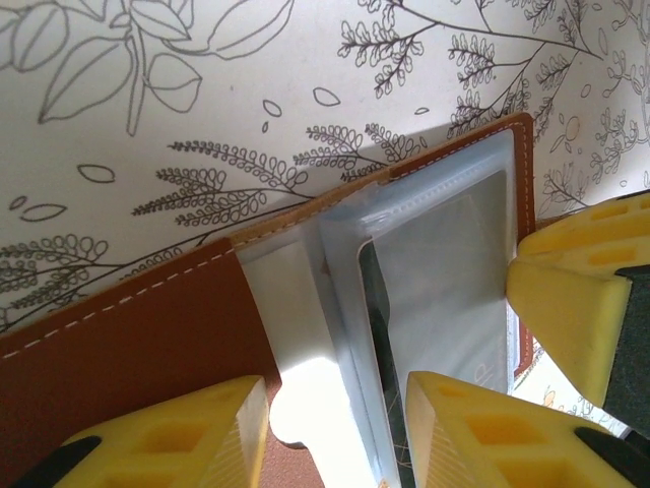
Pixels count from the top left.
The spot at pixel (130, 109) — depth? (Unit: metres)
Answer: 0.067 m.
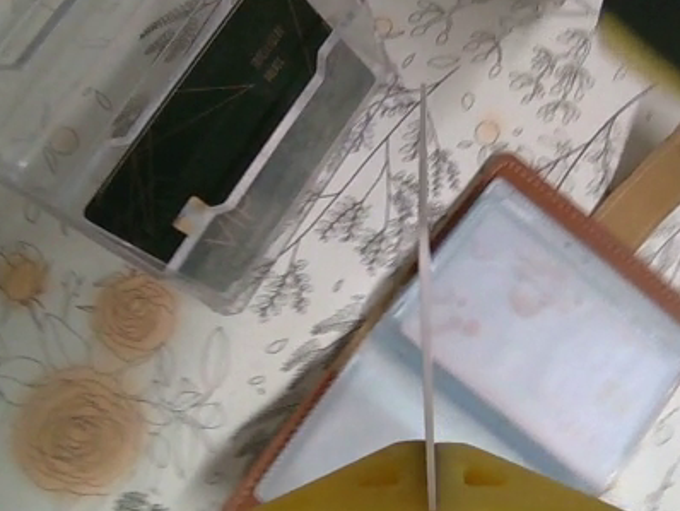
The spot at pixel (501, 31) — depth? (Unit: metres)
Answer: 0.243 m.
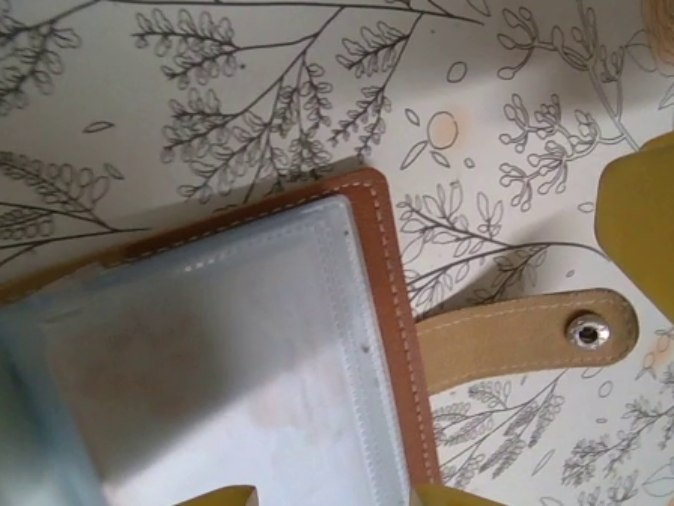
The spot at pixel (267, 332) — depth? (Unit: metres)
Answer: 0.116 m.
